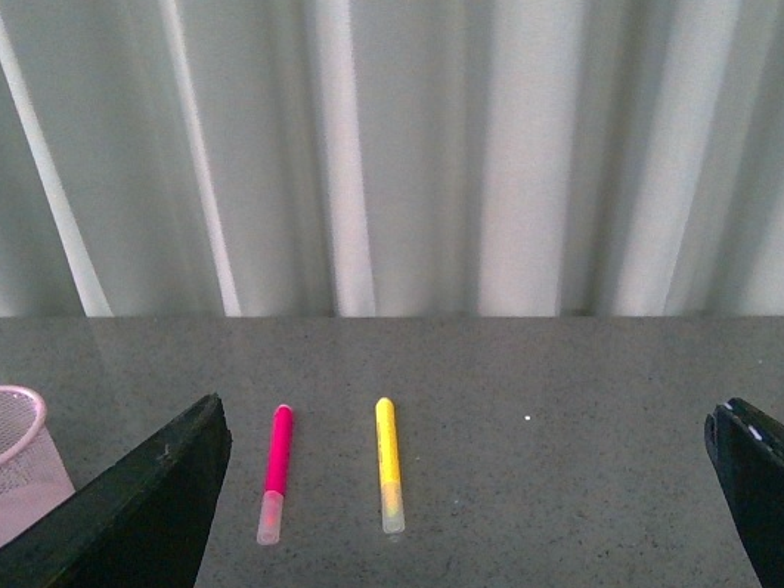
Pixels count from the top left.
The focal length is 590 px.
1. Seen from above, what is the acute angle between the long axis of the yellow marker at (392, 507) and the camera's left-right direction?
Roughly 87°.
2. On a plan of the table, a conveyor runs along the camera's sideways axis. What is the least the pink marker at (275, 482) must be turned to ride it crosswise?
Roughly 2°.
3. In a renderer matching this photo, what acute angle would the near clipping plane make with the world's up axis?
Roughly 30°.
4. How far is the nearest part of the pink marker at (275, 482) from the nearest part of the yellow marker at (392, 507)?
Roughly 0.07 meters.
